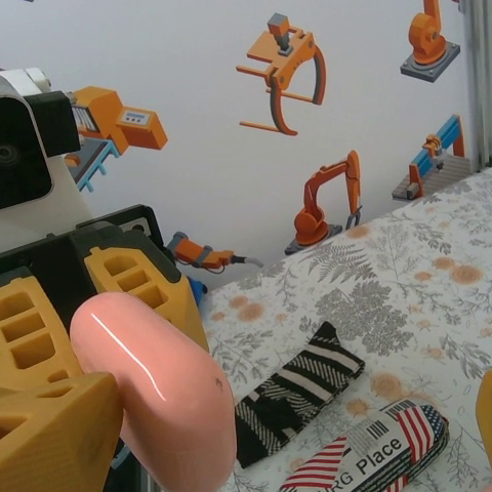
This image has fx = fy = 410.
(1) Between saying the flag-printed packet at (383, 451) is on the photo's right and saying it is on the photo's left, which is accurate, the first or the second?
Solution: the first
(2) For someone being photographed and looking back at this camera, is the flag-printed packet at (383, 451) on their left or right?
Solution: left
